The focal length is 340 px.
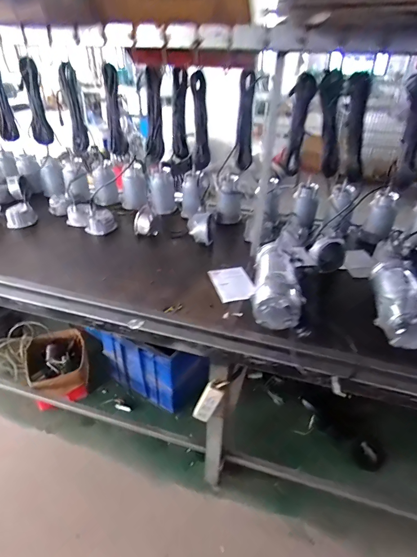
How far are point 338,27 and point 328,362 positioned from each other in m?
0.893

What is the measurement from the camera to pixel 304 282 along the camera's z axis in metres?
1.256

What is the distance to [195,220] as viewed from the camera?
1505 mm

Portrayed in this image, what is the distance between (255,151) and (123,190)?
813 mm

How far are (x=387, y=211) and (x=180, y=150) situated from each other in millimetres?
984

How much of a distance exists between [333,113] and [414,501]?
155.1 centimetres

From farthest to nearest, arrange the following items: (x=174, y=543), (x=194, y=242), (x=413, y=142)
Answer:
(x=194, y=242) → (x=413, y=142) → (x=174, y=543)

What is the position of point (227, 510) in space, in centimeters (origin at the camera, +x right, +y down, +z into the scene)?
(7.0, 87.1, 126.6)

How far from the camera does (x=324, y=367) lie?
0.947 m

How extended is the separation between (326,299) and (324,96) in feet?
2.729

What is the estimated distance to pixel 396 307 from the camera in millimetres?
955

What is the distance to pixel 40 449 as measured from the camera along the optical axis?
1.398 m

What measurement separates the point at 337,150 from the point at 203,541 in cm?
148.4

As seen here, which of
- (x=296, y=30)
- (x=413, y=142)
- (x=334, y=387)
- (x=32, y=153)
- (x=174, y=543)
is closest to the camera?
(x=334, y=387)

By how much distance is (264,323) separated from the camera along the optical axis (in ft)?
3.350

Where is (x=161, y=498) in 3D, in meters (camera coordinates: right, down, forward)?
(-0.168, 0.791, 1.215)

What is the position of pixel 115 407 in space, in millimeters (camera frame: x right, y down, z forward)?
(-489, 675, 1768)

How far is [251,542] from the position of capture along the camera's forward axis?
1186mm

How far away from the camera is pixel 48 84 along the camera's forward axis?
5.260ft

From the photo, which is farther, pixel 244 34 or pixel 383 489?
pixel 383 489

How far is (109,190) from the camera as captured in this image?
1.953m

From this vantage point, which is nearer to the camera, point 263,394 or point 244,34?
point 244,34

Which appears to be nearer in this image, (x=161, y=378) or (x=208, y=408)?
(x=208, y=408)
